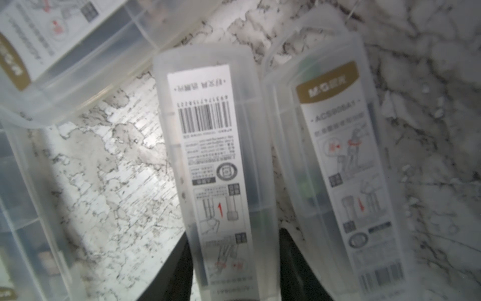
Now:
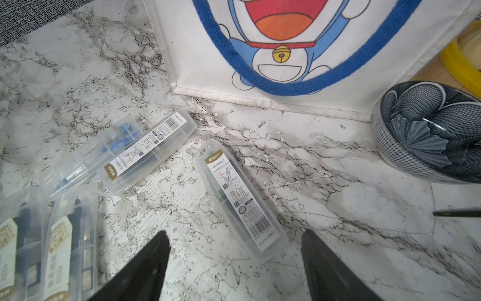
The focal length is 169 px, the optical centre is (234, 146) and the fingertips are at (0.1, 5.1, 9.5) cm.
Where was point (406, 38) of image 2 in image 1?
out of view
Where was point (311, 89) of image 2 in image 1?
out of view
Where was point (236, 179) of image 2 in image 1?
[369, 168]
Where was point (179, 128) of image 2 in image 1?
out of view
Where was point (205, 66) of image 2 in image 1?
out of view
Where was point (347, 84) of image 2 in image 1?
out of view
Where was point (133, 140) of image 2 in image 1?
out of view
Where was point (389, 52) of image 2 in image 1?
out of view
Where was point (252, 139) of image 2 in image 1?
[430, 35]
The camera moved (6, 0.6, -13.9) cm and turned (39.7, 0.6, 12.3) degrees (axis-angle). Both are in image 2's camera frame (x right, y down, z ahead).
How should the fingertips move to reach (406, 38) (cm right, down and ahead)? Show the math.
Match in image 1: out of view, so can't triangulate
Depth ≈ 16.5 cm
Right of the camera ≈ 16.9 cm
Down from the camera ≈ -9.8 cm
From the fingertips = (right, down, depth) − fingertips = (16.9, -9.8, 16.5) − (0.1, 5.1, 9.5) = (16.8, -14.9, 7.0) cm
Is that point where the fingertips would close? no
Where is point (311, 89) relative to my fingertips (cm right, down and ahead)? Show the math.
Match in image 1: out of view, so can't triangulate
Depth ≈ 17.4 cm
Right of the camera ≈ 8.0 cm
Down from the camera ≈ -5.4 cm
From the fingertips = (right, down, depth) − fingertips = (8.0, -5.4, 17.4) − (0.1, 5.1, 9.5) = (7.9, -10.5, 7.9) cm
Is that point where the fingertips would close? no
